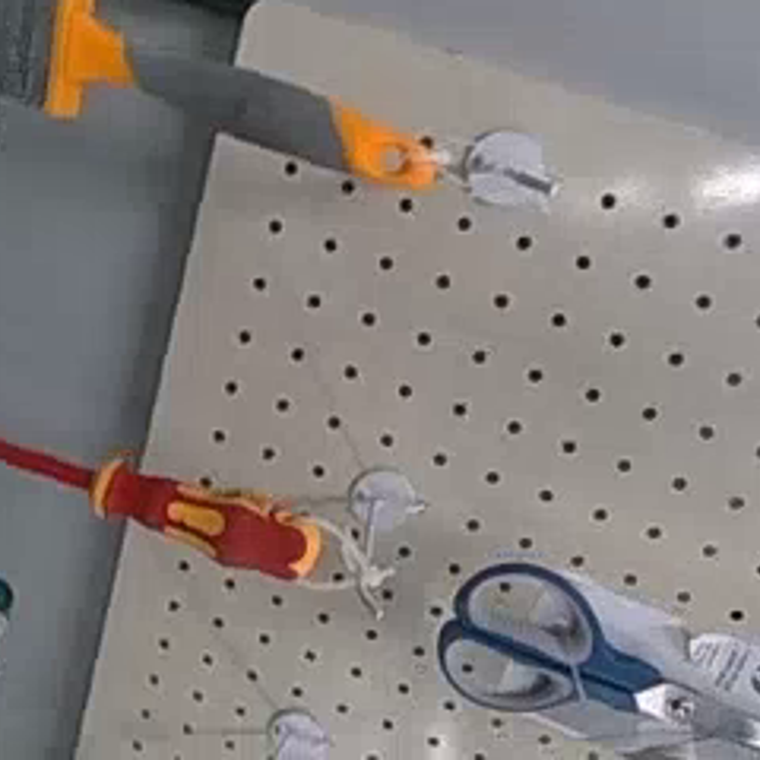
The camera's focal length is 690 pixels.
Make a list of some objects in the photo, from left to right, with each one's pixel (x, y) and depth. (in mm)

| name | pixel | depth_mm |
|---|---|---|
| white pegboard hook | [384, 498] | 366 |
| blue-handled scissors | [520, 638] | 360 |

